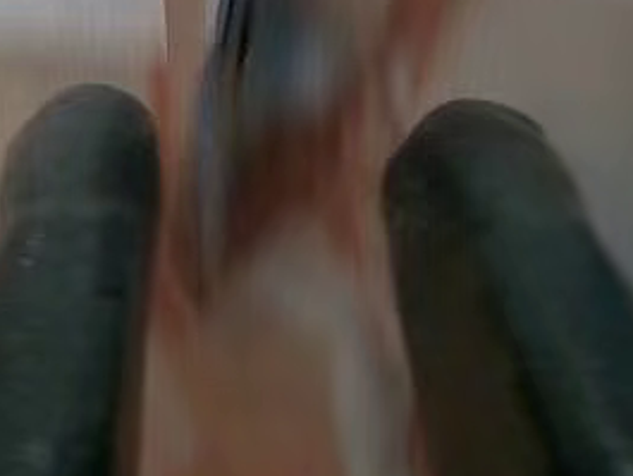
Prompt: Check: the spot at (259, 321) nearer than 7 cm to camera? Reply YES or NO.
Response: NO

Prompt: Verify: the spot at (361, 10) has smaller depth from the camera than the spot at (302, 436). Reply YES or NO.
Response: YES

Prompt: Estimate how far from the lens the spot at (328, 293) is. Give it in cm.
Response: 13.5 cm

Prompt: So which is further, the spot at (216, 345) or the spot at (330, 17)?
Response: the spot at (216, 345)

